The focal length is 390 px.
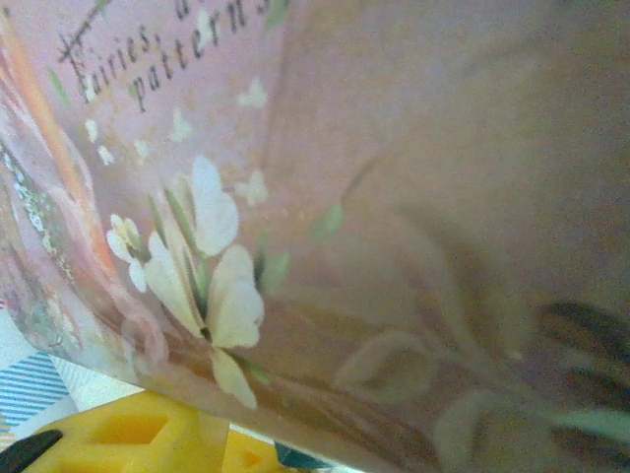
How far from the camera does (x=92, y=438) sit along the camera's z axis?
0.061 meters

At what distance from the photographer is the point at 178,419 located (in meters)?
0.066

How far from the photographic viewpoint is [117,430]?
2.61 inches

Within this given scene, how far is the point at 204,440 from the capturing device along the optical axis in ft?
0.224

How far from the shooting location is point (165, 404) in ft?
0.235

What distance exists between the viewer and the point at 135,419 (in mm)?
69

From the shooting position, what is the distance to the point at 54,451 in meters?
0.057
